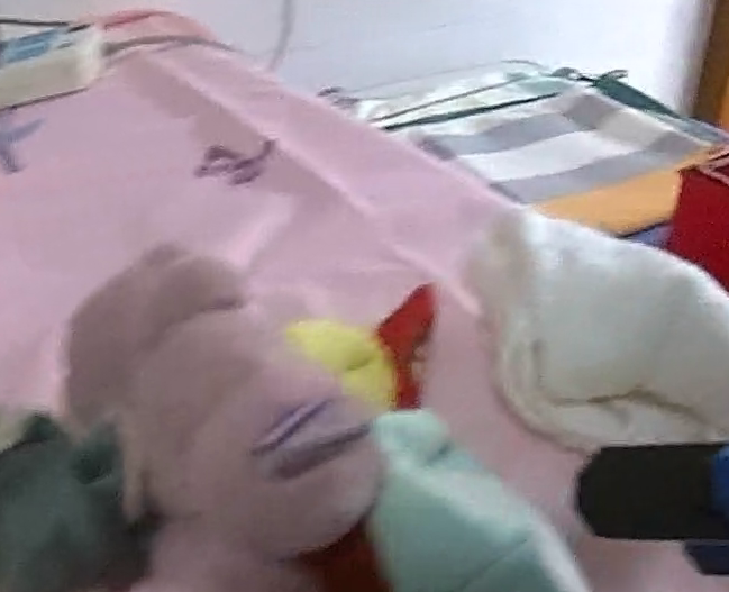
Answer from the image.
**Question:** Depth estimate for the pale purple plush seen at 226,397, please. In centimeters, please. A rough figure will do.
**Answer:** About 18 centimeters.

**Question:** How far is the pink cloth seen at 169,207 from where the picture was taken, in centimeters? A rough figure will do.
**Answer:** It's about 44 centimeters away.

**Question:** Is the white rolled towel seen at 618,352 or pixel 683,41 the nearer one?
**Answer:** That would be the white rolled towel seen at 618,352.

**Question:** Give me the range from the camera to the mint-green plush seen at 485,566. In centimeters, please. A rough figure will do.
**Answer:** 16 centimeters, roughly.

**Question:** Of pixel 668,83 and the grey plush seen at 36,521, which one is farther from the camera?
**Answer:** Pixel 668,83 is farther.

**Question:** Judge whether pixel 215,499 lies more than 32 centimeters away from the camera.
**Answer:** no

